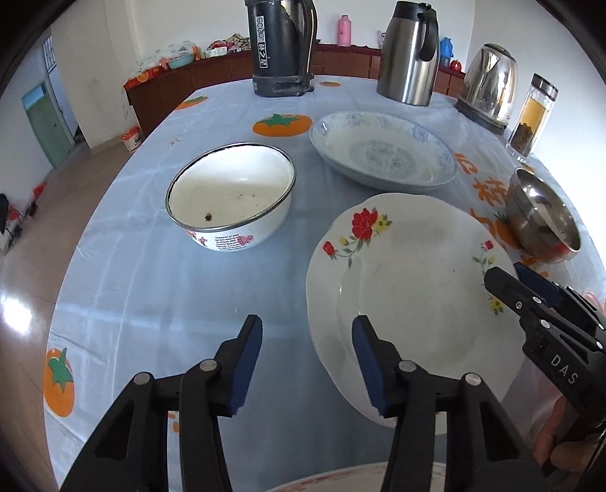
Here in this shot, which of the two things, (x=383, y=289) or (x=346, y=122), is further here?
(x=346, y=122)

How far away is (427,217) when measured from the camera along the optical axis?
0.172 metres

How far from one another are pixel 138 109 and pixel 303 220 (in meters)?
2.688

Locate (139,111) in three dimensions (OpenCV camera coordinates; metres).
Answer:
(-1.732, -1.559, 1.580)

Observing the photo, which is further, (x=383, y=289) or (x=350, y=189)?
(x=350, y=189)

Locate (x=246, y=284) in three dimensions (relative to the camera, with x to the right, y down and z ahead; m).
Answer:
(-0.043, 0.017, 0.167)

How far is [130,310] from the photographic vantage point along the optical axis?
0.505 ft

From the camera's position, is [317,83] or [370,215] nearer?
[370,215]

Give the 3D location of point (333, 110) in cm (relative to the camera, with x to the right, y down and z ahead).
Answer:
(4.8, -25.3, 33.2)

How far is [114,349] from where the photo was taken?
13.5cm

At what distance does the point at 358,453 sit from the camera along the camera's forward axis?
0.104 meters

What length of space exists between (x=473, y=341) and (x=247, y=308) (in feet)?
0.571

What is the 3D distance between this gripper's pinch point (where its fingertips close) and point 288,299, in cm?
3.3

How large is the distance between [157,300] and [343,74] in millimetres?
2161

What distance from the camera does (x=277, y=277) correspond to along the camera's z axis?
0.170 metres

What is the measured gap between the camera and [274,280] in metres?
0.169

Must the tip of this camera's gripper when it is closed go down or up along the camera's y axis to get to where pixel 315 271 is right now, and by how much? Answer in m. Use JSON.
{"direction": "up", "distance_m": 0.028}

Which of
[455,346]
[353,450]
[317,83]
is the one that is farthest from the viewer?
[317,83]

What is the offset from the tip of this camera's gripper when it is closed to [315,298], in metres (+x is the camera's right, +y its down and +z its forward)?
(0.006, -0.013, 0.001)

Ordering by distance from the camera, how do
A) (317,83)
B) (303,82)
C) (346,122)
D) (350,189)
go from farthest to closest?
(317,83)
(303,82)
(346,122)
(350,189)

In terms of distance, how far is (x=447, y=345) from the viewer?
138mm

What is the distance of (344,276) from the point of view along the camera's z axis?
0.498ft

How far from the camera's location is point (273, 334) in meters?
0.148

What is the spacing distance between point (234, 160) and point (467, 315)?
241 mm

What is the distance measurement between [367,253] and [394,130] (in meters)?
0.218

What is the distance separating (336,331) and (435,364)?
3.12 inches

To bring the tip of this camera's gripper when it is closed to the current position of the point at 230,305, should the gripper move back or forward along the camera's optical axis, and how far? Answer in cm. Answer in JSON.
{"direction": "forward", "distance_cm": 2.8}
